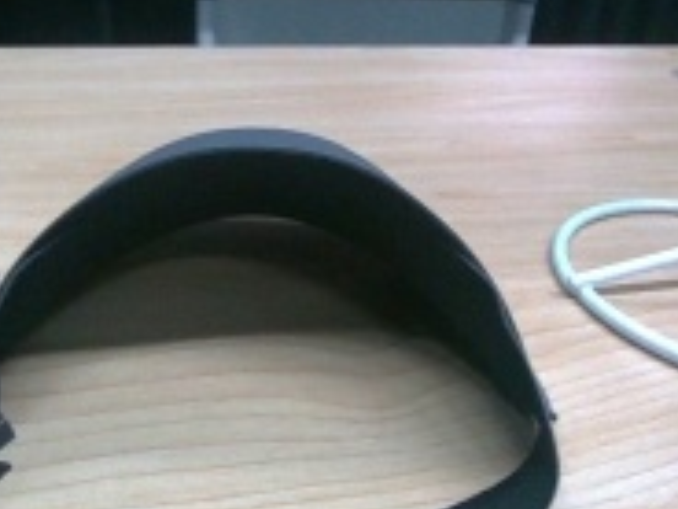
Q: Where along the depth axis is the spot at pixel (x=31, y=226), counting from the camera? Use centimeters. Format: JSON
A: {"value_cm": 30.2}
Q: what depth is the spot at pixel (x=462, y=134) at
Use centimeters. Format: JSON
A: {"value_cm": 42.9}
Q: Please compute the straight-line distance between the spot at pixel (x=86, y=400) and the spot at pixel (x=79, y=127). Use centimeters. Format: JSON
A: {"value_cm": 21.1}
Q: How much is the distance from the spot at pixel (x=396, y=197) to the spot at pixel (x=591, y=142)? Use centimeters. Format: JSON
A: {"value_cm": 26.6}
